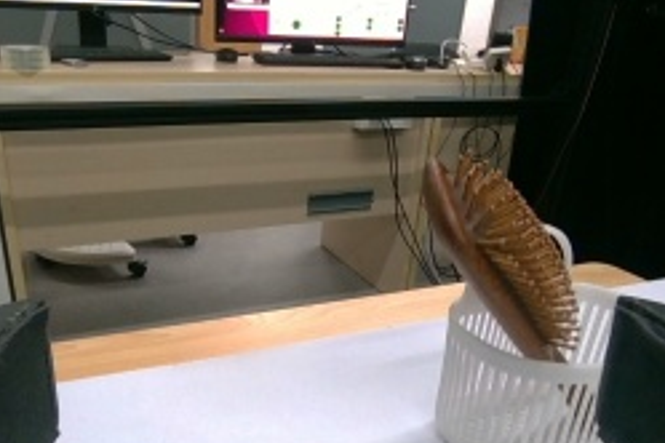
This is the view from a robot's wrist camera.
Question: If the monitor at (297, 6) were mistakenly moved to exactly where the wooden paddle hairbrush is, would it shift to the left or right?
Answer: right

Question: Someone says the wooden paddle hairbrush is nearer to the camera than the monitor. Are they right?
Answer: yes

Question: Which is nearer to bumping into the top border of the picture: the monitor or the wooden paddle hairbrush?
Answer: the monitor

Question: If a function returns true when its first argument is farther from the camera, does `check(the wooden paddle hairbrush, the monitor)` return true?
Answer: no

Question: In this frame rotated by 180 degrees, is the monitor to the right or left of the wooden paddle hairbrush?
Answer: right

Question: In a horizontally flipped print of this photo, which half, right or left, should you tell a friend to check for the part of the basket at (514, 412)?
Answer: left

